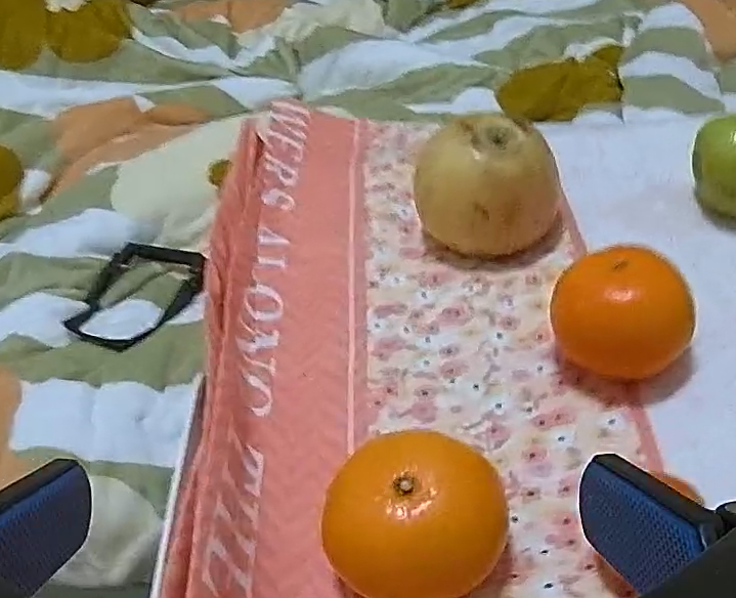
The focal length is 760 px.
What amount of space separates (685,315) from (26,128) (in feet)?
2.90

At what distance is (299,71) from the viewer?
100.4cm

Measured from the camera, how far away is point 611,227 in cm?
37.6

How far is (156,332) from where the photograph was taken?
0.68 metres

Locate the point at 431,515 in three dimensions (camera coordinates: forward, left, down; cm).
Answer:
(21.8, -1.9, 6.3)

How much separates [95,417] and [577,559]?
0.47 m

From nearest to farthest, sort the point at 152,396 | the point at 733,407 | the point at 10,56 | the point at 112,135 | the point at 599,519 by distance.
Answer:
the point at 599,519 → the point at 733,407 → the point at 152,396 → the point at 112,135 → the point at 10,56

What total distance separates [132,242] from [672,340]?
617 mm

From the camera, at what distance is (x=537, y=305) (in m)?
0.34

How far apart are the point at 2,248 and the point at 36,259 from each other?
8.0 centimetres

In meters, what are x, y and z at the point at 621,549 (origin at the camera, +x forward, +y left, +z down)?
(0.125, -0.045, 0.044)

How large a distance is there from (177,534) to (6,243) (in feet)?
2.34

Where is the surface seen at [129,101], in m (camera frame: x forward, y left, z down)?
(0.938, 0.308, -0.256)

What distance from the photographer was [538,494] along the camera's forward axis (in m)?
0.27

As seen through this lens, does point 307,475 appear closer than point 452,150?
Yes

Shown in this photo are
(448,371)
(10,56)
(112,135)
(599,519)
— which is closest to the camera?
(599,519)

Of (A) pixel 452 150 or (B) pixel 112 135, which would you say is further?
(B) pixel 112 135

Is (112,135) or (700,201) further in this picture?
(112,135)

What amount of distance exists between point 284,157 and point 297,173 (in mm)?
15

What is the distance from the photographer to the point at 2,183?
2.887 feet

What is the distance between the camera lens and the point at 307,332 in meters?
0.35

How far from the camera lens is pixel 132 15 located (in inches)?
40.76

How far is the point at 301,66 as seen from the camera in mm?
1006
